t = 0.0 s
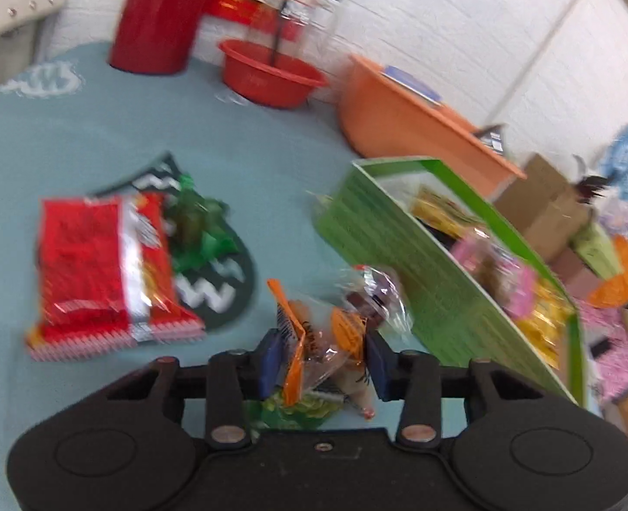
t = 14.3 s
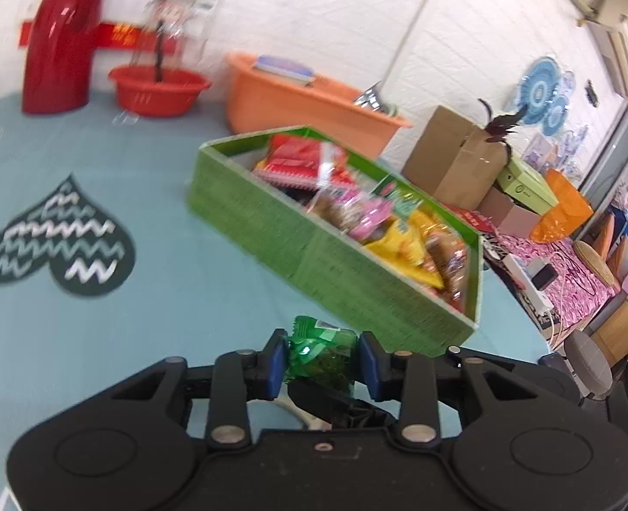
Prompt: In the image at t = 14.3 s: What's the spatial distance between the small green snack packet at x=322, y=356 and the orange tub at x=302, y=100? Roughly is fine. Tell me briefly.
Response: 383 mm or so.

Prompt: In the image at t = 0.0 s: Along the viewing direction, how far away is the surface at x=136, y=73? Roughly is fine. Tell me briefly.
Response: 351 mm from the camera.

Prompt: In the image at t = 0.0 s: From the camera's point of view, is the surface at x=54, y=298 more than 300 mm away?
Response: nope

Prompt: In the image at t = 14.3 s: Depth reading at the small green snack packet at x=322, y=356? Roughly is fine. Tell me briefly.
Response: About 138 mm from the camera.

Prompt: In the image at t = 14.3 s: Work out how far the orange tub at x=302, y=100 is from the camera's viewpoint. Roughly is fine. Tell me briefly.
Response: About 417 mm.

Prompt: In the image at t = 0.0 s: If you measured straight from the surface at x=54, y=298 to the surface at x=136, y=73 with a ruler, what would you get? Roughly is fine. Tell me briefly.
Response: 385 mm or so.

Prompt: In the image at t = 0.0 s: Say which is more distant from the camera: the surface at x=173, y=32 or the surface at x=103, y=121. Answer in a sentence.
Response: I'd go with the surface at x=173, y=32.

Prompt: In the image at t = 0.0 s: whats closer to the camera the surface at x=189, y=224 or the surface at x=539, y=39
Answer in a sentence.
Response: Pretty sure it's the surface at x=189, y=224.

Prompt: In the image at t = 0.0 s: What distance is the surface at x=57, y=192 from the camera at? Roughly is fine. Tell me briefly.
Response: 176 mm.

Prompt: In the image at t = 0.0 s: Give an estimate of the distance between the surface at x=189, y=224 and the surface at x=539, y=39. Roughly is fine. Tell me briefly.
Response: Around 807 mm, point to point.

